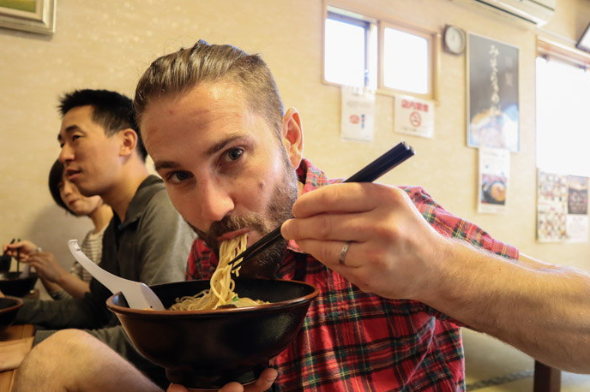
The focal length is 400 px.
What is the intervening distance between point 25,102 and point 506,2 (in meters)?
4.86

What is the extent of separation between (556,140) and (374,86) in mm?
2963

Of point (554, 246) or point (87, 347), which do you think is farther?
point (554, 246)

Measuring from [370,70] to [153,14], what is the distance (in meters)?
2.12

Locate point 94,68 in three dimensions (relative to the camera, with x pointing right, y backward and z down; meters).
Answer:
(-1.49, -3.01, -0.95)

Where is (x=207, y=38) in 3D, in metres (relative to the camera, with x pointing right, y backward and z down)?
(-0.73, -3.37, -1.32)

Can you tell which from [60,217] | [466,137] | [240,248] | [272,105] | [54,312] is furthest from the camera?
[466,137]

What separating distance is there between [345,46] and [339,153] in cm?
112

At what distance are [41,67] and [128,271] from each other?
6.29 ft

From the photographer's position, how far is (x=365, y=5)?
4.05 m

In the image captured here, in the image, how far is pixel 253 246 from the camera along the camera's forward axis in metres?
0.89

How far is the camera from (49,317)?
6.37ft

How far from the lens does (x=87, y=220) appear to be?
3.11 meters

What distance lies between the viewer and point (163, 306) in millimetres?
1045

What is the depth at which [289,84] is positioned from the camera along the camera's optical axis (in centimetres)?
367

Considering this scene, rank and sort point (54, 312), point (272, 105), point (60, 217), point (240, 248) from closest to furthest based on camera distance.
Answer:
point (240, 248) < point (272, 105) < point (54, 312) < point (60, 217)

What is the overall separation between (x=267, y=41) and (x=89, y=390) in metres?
3.17

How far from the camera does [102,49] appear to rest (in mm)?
3027

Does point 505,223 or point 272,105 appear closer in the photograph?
point 272,105

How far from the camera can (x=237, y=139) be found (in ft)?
3.35

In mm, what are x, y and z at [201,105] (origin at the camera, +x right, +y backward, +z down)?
(-239, -1032, -233)

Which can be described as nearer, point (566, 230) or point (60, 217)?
point (60, 217)

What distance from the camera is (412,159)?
13.9ft
